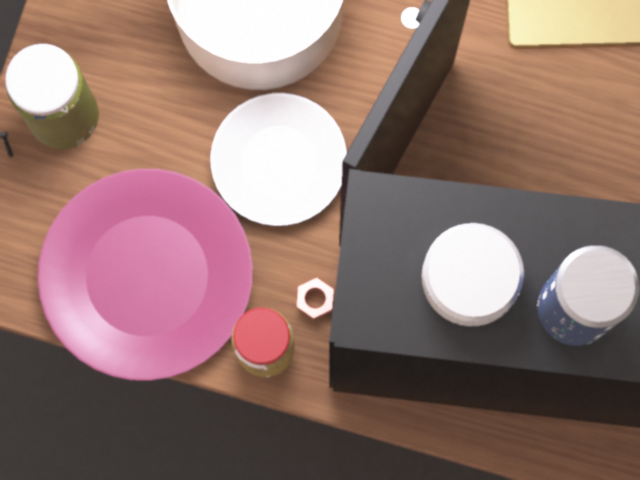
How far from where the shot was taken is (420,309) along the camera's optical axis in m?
1.385

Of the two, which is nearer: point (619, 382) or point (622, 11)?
point (619, 382)

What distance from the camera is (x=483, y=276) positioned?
1355 mm

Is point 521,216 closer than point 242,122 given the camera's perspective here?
Yes

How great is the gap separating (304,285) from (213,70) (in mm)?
268

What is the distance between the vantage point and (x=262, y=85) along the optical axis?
1.827 m

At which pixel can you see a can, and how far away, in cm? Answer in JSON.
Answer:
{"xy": [588, 295], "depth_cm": 126.3}

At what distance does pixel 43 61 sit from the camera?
1.694m

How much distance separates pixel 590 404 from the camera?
159.2cm

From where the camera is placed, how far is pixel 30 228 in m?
1.816

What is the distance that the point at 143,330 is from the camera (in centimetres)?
178.9

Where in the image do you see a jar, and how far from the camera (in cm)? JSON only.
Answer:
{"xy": [52, 96], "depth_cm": 168.7}

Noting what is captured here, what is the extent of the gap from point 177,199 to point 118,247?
0.086 meters

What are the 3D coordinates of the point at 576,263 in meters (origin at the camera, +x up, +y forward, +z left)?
(-0.019, 1.268, -0.204)

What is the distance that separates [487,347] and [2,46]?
1470mm

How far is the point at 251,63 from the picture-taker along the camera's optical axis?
5.699ft

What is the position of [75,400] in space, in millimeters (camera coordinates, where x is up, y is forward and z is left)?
(-253, 2511, 385)

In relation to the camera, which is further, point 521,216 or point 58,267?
point 58,267

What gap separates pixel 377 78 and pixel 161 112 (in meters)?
0.253
